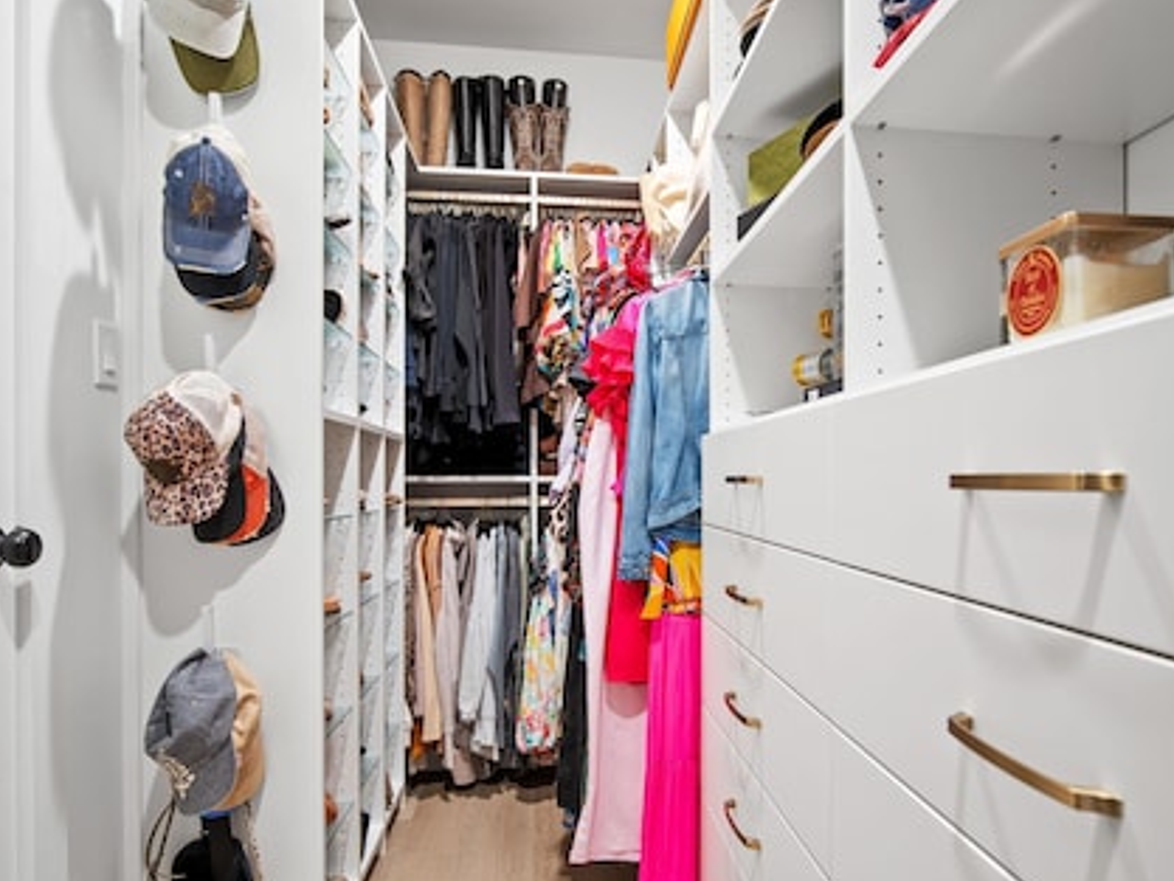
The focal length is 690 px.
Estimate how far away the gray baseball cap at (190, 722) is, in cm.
118.2
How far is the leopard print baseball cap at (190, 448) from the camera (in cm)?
113.4
